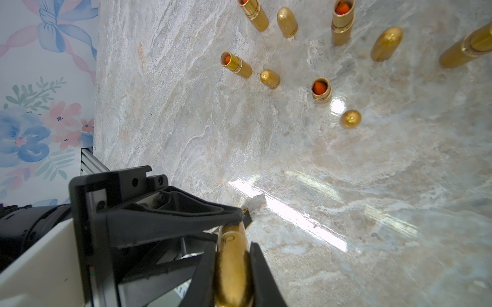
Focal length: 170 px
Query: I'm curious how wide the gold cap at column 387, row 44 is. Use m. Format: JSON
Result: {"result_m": 0.020}
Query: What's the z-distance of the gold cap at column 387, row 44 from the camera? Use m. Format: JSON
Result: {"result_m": 0.155}
